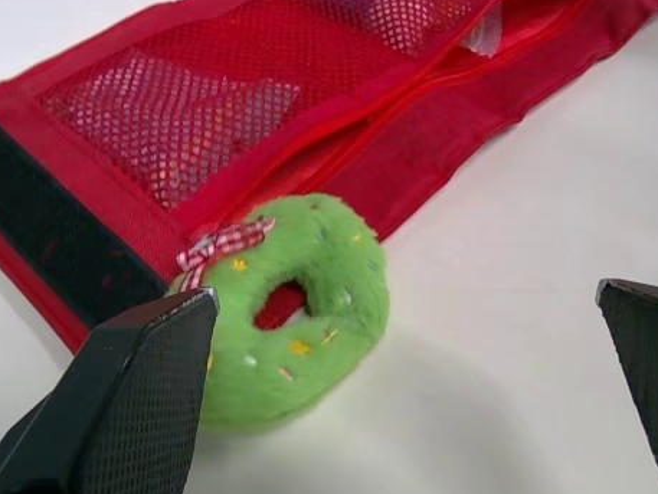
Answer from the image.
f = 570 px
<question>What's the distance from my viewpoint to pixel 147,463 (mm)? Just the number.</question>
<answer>72</answer>
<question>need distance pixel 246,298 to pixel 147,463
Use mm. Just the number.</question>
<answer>70</answer>
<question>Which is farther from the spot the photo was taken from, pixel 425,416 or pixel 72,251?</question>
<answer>pixel 72,251</answer>
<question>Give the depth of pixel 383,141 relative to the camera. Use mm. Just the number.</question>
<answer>209</answer>
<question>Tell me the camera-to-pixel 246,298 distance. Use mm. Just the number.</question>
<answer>140</answer>
